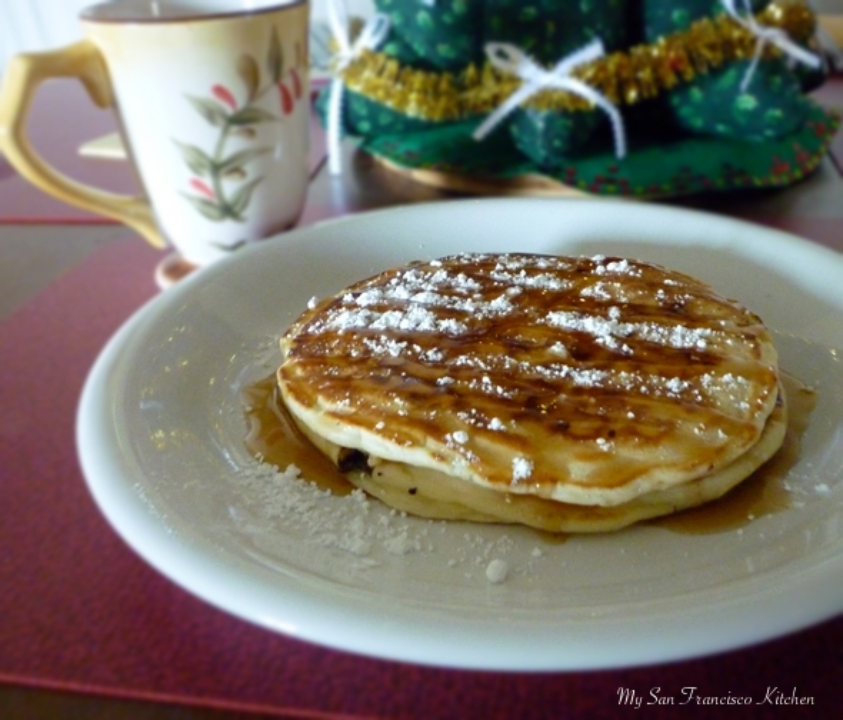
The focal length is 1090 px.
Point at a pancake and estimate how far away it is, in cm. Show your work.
Location: (535, 387)
Endpoints: (277, 375), (783, 405)
Size in the image = √((783 − 277)² + (405 − 375)²) = 507 px
Physical size ≈ 12.4 cm
Depth = focal length × physical size ÷ size in the image = 1090 × 12.4 ÷ 507 = 26.7 cm
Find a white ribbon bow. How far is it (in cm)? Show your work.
Location: (549, 79)
Endpoints: (489, 60), (619, 112)
Size in the image = √((619 − 489)² + (112 − 60)²) = 140 px
Physical size ≈ 5.8 cm
Depth = focal length × physical size ÷ size in the image = 1090 × 5.8 ÷ 140 = 45.2 cm
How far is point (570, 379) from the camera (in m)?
0.268
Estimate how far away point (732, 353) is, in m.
0.277
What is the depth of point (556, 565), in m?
0.242
